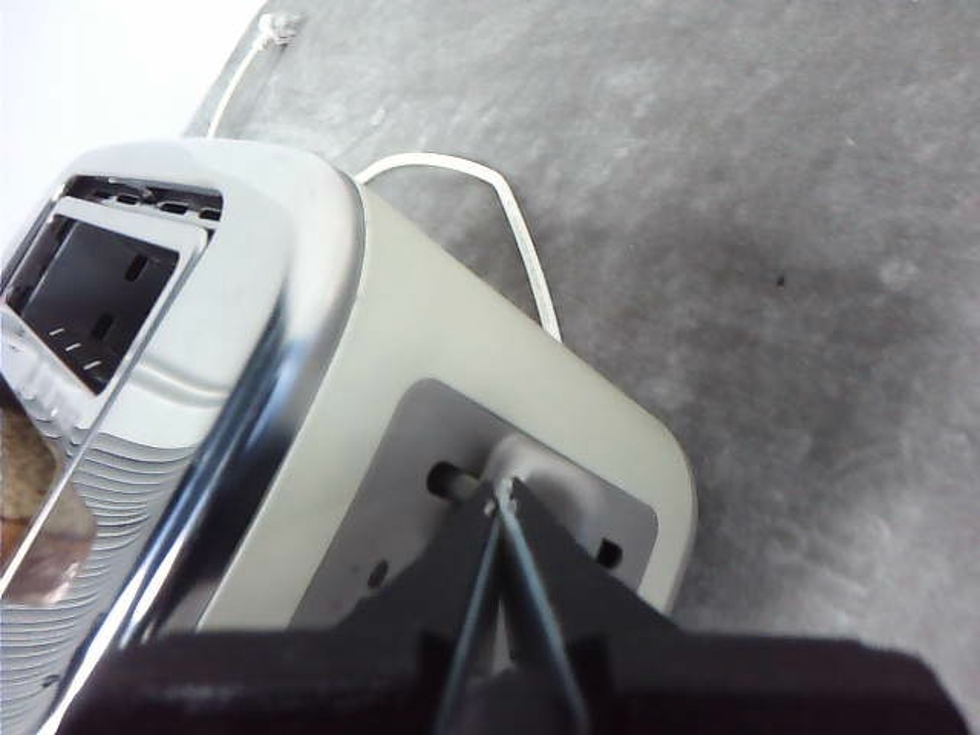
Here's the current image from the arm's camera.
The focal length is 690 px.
Q1. pointing at the toaster: required horizontal and vertical move
Round it. Tell me briefly.
A1. 4 centimeters left and 3 centimeters up should do it.

